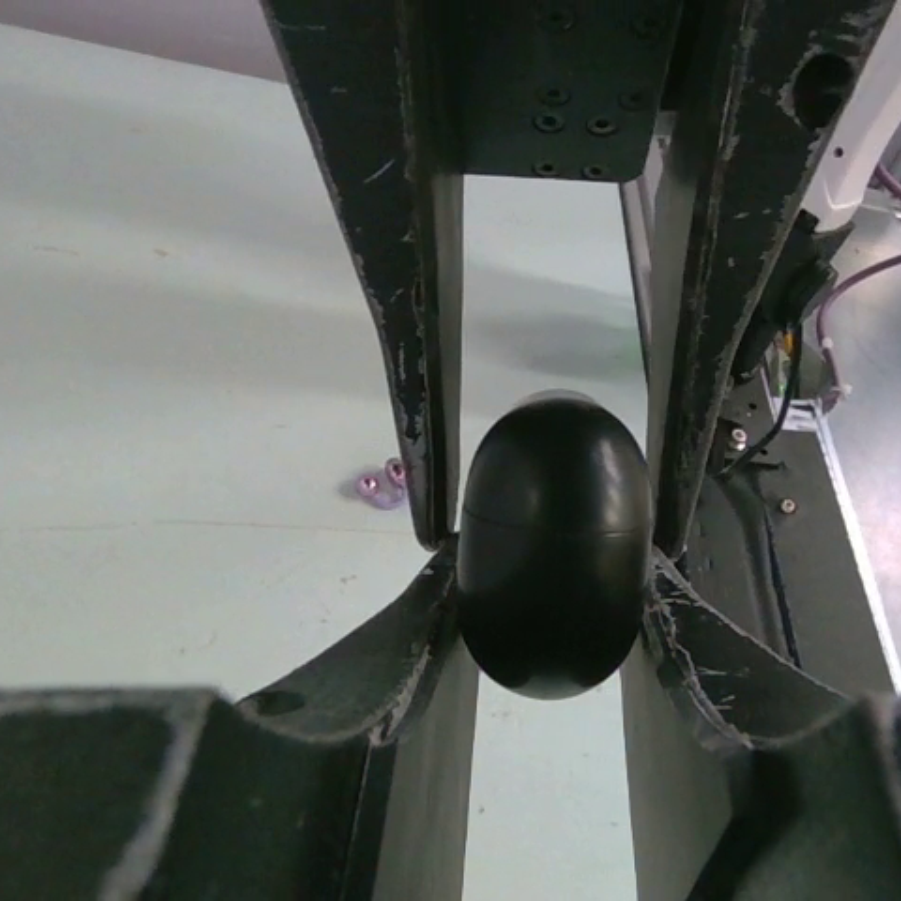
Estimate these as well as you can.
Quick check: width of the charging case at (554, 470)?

2.3 centimetres.

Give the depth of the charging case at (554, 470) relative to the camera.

9.3 centimetres.

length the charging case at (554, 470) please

3.8 centimetres.

